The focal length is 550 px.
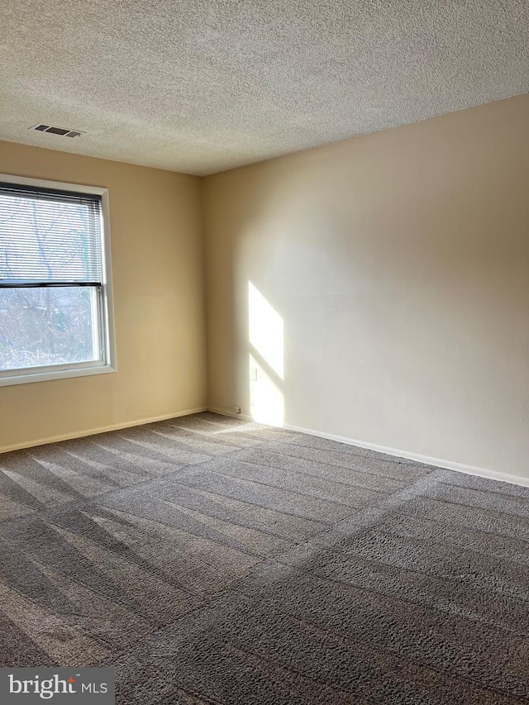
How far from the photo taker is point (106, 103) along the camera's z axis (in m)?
3.44

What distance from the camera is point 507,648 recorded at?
201 centimetres

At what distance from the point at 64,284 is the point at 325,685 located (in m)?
3.84

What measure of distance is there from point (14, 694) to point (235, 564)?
1.08 meters

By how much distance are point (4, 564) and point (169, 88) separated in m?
2.70

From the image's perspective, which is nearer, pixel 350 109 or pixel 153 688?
pixel 153 688

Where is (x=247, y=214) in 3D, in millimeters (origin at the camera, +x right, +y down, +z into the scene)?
(-162, -1320, 5242)

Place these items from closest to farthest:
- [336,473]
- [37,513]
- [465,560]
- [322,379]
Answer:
[465,560], [37,513], [336,473], [322,379]

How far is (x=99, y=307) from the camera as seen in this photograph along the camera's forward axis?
5.00 meters

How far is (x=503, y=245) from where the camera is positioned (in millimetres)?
3559

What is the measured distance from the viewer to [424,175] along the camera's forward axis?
12.9 ft

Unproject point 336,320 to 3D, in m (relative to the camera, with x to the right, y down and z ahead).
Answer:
(0.61, -0.27, 4.59)

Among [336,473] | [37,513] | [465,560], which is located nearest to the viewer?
[465,560]

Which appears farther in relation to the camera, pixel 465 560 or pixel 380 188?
pixel 380 188

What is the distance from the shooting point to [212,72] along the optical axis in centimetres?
295

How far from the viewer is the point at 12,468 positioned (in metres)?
4.04

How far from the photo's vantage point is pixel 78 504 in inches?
133

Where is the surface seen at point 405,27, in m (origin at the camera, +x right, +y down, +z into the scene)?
(0.64, -1.48, 2.50)

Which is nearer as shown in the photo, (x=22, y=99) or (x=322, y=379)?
(x=22, y=99)

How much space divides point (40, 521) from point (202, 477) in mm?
1095

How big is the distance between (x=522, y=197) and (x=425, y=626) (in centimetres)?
263

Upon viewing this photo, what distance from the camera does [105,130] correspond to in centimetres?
401

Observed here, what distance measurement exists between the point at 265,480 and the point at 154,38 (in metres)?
2.69
